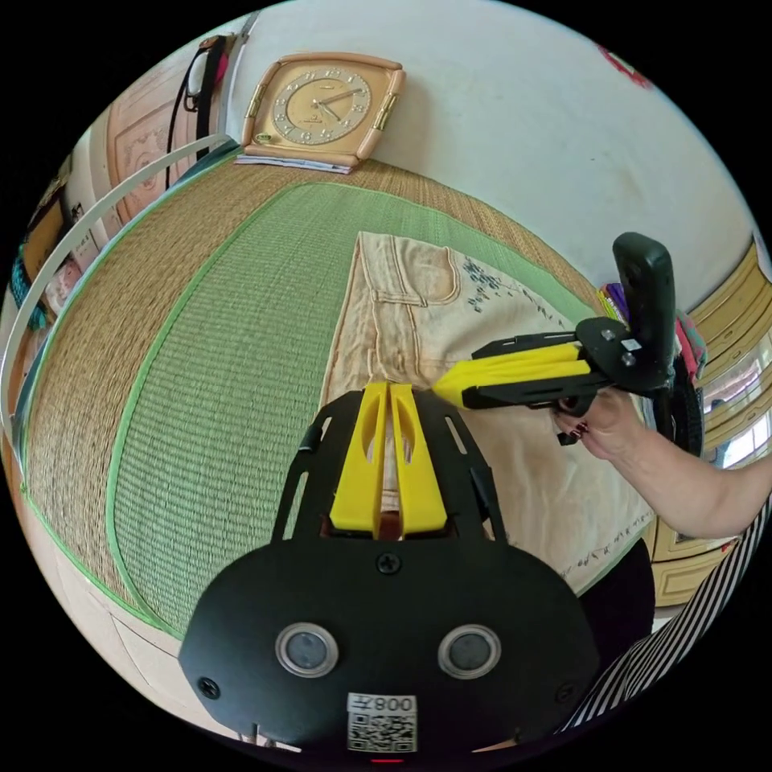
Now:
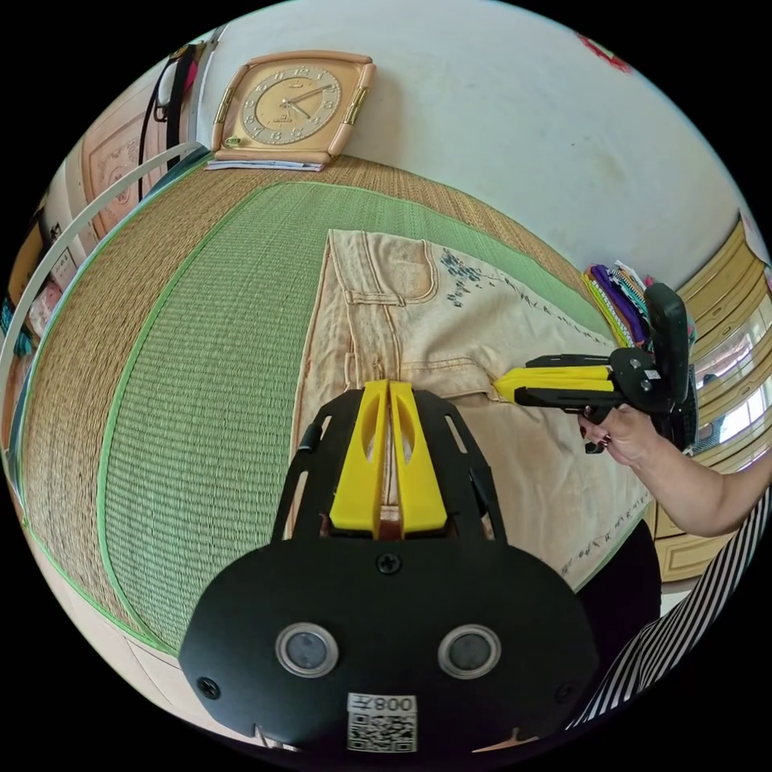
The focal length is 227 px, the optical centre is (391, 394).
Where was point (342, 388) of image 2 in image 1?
[365, 379]
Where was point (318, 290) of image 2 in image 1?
[348, 288]
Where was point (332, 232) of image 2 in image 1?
[362, 234]
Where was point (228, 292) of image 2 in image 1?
[261, 282]
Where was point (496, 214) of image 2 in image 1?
[516, 226]
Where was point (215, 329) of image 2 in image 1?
[247, 316]
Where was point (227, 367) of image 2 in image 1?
[258, 352]
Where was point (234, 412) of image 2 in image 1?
[262, 395]
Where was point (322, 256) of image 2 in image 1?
[352, 257]
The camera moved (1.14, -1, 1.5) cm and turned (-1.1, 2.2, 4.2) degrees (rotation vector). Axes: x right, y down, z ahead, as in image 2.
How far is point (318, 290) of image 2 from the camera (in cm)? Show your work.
Match in image 1: (348, 288)
Lens distortion: too large to triangulate
Depth ≈ 24.7 cm
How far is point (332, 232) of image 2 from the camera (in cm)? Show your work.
Match in image 1: (362, 234)
Lens distortion: too large to triangulate
Depth ≈ 29.6 cm
